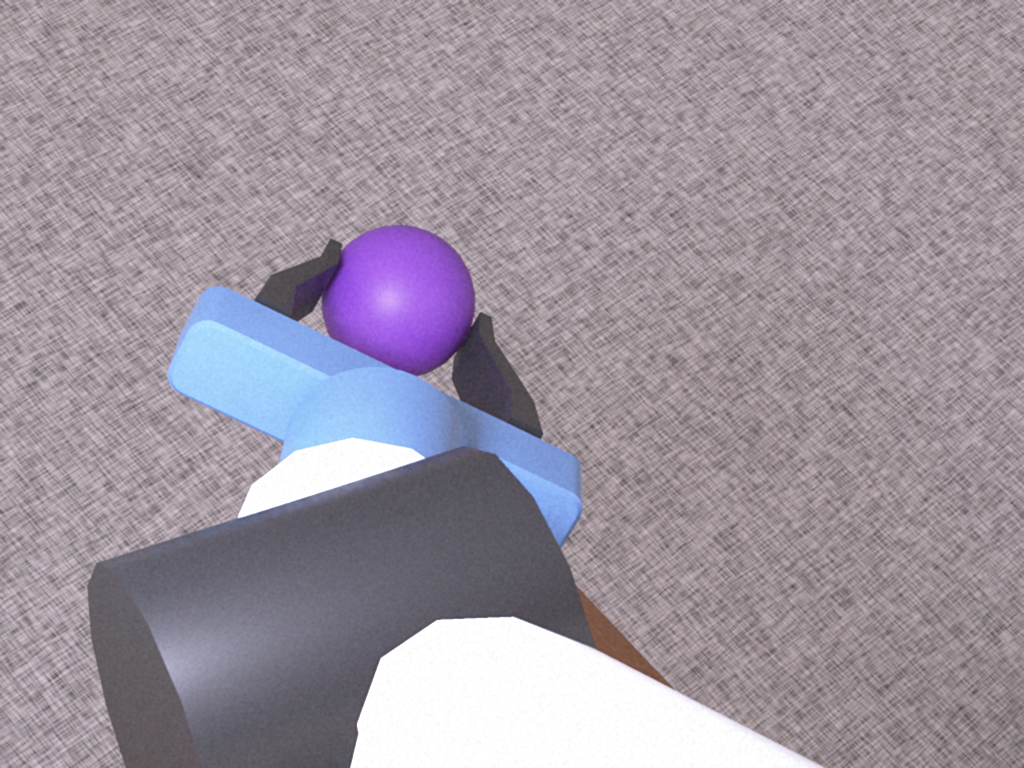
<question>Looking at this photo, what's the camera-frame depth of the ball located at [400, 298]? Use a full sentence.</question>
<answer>Along the camera's viewing axis, the ball located at [400, 298] is 91.8 centimetres out.</answer>
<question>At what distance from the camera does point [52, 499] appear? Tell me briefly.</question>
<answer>The distance from the camera to point [52, 499] is 203.1 centimetres.</answer>
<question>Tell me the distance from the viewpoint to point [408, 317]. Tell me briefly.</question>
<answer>The distance from the camera to point [408, 317] is 91.9 centimetres.</answer>
